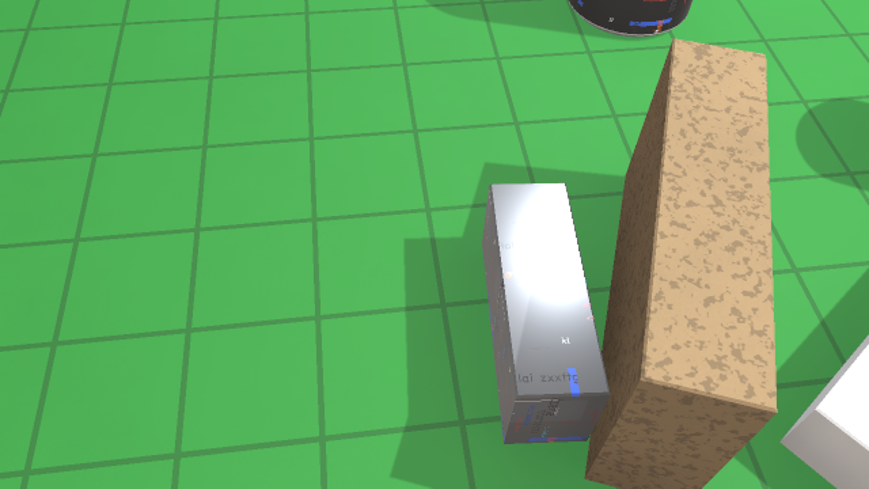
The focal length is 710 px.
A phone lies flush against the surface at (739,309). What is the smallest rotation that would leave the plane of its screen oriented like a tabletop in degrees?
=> 0
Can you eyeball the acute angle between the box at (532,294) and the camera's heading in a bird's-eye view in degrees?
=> 4
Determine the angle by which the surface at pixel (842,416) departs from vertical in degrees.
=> 89
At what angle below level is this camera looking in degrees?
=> 53
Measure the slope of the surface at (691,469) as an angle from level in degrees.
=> 90
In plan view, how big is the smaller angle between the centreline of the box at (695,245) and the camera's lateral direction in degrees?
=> 75
